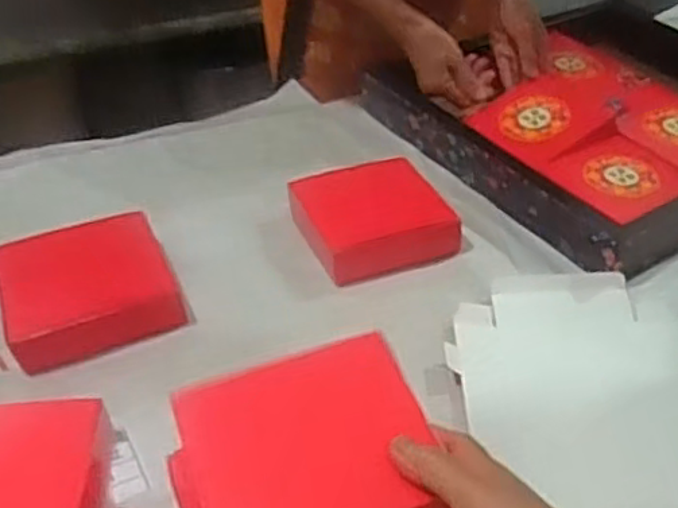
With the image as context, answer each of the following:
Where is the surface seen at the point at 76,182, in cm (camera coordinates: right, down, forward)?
(-25.0, -7.0, 87.8)

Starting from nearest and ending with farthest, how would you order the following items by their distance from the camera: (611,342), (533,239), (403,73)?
1. (611,342)
2. (533,239)
3. (403,73)

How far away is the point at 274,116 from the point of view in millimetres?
979

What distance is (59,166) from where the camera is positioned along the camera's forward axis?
35.57 inches

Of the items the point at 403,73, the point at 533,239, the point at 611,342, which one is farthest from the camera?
the point at 403,73

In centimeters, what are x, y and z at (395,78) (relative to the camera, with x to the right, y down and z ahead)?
(6.9, -19.5, 90.6)

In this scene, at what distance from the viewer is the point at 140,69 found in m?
1.822

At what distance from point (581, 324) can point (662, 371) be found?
8.1 centimetres

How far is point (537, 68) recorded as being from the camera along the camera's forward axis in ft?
2.896

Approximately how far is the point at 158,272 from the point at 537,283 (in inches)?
12.95

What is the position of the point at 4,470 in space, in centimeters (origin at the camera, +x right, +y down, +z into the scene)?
(-17.0, 11.6, 47.0)

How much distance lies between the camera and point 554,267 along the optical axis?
28.58 inches

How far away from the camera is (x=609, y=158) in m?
0.784

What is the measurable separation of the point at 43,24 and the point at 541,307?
134.3 cm

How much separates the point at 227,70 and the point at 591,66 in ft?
3.466

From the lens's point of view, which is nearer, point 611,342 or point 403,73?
point 611,342

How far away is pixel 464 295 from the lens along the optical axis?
69.7 cm

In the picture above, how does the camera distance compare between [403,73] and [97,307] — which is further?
[403,73]

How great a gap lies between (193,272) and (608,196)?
1.298 ft

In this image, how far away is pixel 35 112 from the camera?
1.777m

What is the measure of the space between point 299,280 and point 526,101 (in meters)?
0.323

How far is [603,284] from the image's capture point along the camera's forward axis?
0.698 m
